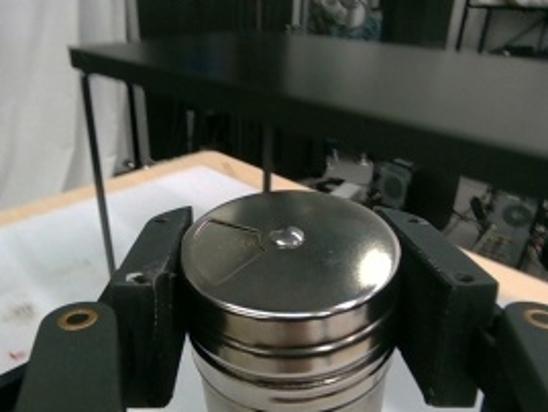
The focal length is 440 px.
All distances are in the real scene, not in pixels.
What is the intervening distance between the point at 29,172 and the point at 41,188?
7.7 cm

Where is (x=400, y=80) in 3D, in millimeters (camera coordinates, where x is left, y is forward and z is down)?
(-65, 236, -65)

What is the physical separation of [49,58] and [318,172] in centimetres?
139.1

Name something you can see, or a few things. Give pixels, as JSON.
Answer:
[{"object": "steel shaker", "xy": [290, 311]}]

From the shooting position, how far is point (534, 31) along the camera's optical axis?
110.97 inches

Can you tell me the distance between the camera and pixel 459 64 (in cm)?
28.8

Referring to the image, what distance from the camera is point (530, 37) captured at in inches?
111.89

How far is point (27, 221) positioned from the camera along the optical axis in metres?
0.52

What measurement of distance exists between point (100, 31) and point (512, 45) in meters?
2.51

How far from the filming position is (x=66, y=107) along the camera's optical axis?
1678 millimetres

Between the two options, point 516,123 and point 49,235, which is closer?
point 516,123

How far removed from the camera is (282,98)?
0.20 m

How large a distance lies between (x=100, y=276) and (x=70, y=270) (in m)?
0.04

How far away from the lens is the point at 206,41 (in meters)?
0.36

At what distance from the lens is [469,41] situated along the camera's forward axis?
3078 millimetres

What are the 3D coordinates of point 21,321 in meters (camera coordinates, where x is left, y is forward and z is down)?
(0.220, 0.367, 0.100)

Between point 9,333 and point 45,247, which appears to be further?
point 45,247

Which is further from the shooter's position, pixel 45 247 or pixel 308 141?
pixel 308 141
